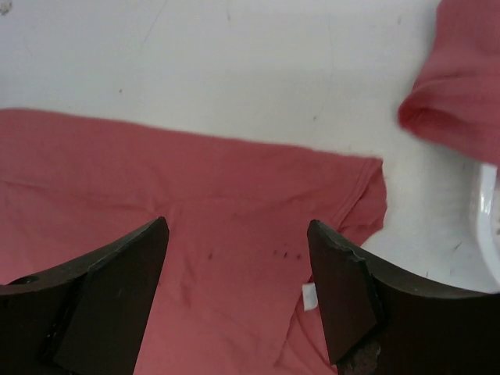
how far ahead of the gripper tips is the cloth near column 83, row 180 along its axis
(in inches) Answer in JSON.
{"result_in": 7.8}
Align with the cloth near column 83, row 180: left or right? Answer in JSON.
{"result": "left"}
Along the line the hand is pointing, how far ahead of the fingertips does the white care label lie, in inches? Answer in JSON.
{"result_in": 1.6}
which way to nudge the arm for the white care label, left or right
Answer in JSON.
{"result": "right"}
